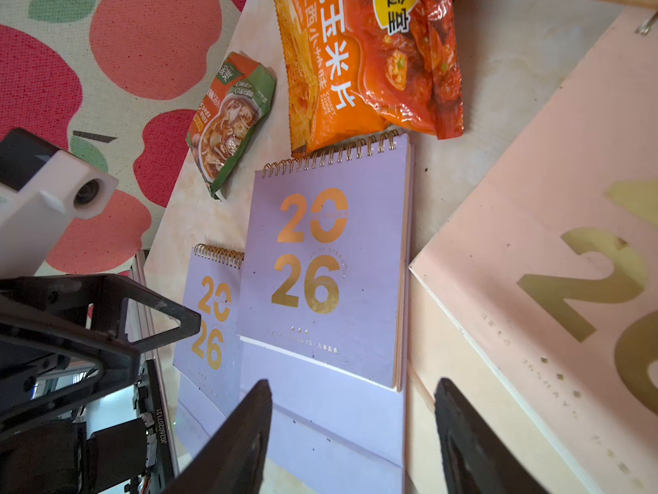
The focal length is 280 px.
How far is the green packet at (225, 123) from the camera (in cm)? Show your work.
True size ≈ 13.4 cm
Opposite edges: (201, 173), (257, 62)
Size in the image = sqrt((257 - 201)^2 + (173 - 62)^2) = 124 px
Distance from the camera = focal length * true size / size in the image = 280 * 13.4 / 124 = 30.3 cm
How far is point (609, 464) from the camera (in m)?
0.101
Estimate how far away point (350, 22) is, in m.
0.153
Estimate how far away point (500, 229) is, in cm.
13.5
